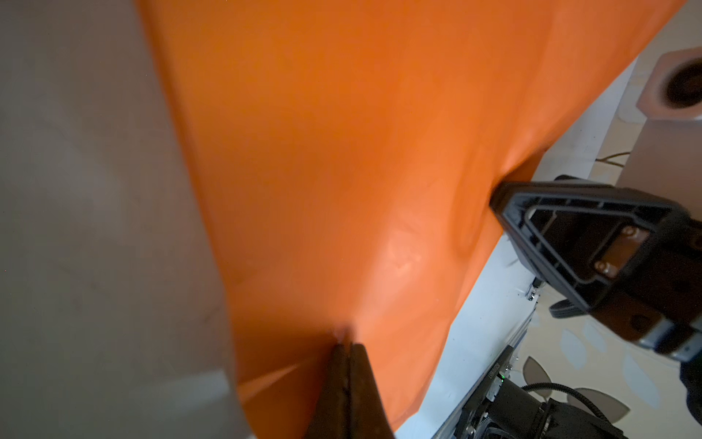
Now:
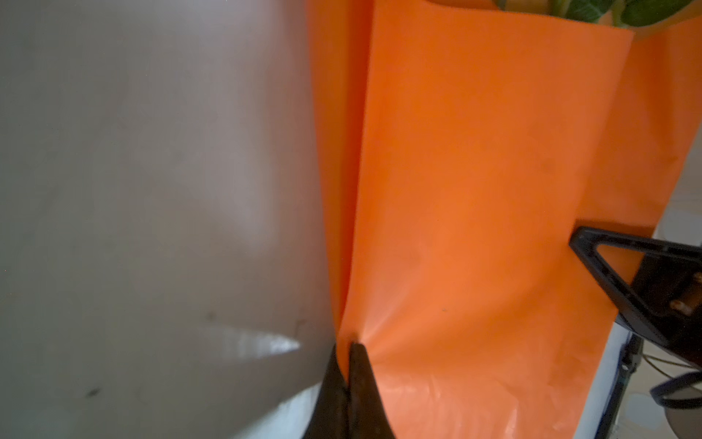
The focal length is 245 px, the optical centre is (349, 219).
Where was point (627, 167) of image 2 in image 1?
out of view
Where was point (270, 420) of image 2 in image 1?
out of view
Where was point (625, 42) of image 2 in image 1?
out of view
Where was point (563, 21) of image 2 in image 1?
out of view
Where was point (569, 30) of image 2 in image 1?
out of view
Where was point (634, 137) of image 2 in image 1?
out of view
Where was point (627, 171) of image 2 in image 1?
out of view
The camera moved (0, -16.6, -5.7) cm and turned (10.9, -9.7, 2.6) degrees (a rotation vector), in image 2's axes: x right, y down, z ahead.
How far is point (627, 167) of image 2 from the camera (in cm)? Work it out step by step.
Same point in image 1: out of view, so can't triangulate
Estimated depth ≈ 16.3 cm
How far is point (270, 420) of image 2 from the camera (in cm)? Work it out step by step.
Same point in image 1: out of view, so can't triangulate
Estimated depth ≈ 8.5 cm
